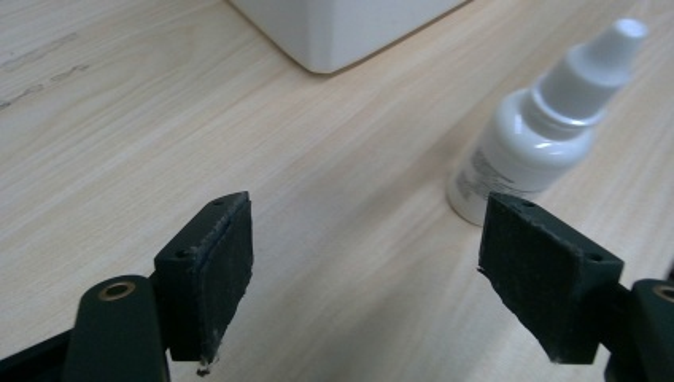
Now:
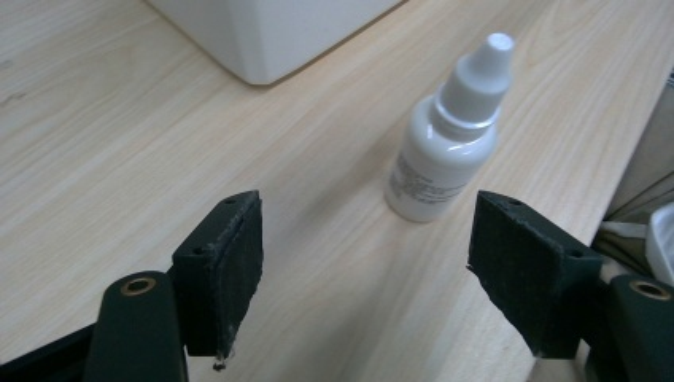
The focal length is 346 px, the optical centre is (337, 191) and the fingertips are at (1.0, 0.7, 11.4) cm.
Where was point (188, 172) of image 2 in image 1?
[243, 155]
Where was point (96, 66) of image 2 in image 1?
[158, 43]
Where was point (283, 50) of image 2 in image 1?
[353, 36]
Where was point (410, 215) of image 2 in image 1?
[475, 218]
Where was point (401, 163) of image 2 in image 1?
[478, 160]
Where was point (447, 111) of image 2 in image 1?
[546, 103]
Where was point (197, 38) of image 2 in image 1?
[260, 23]
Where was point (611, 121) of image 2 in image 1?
out of view
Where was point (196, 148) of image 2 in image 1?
[253, 132]
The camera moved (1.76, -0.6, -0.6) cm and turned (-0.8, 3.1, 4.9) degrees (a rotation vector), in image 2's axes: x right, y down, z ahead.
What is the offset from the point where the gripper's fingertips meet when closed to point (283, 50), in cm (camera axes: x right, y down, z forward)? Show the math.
Match in image 1: (353, 36)
Lens distortion: small
Without the rotation = (353, 36) rotated by (0.8, -3.1, -4.9) degrees = (321, 30)
Parallax in x = 321 - 283 = 38 px
Pixels from centre = 321 - 337 = -16 px
Depth = (focal length * move right - pixels from centre * move ahead) / parallax = (346 * 1.76 - (-16) * (-0.6)) / 38 = (608.96 - 9.6) / 38 = 599.36 / 38 = 15.8 cm
Right of the camera = (x - centre x) * depth / focal length = (283 - 337) * 15.8 / 346 = -2.5 cm
Down from the camera = (y - centre y) * depth / focal length = (50 - 191) * 15.8 / 346 = -6.4 cm
Offset = (right, down, depth) - fingertips = (-2.5, -6.4, 15.8) - (1.0, 0.7, 11.4) = (-3.5, -7.1, 4.4) cm
Between the fingers? no
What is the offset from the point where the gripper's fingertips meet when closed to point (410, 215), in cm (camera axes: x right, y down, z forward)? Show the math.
Match in image 1: (475, 218)
Lens distortion: small
Without the rotation = (475, 218) rotated by (0.8, -3.1, -4.9) degrees = (455, 202)
Parallax in x = 455 - 410 = 45 px
Pixels from centre = 455 - 337 = 118 px
Depth = (focal length * move right - pixels from centre * move ahead) / parallax = (346 * 1.76 - 118 * (-0.6)) / 45 = (608.96 - (-70.8)) / 45 = 679.76 / 45 = 15.1 cm
Right of the camera = (x - centre x) * depth / focal length = (410 - 337) * 15.1 / 346 = 3.2 cm
Down from the camera = (y - centre y) * depth / focal length = (215 - 191) * 15.1 / 346 = 1.0 cm
Offset = (right, down, depth) - fingertips = (3.2, 1.0, 15.1) - (1.0, 0.7, 11.4) = (2.2, 0.3, 3.7) cm
Between the fingers? no
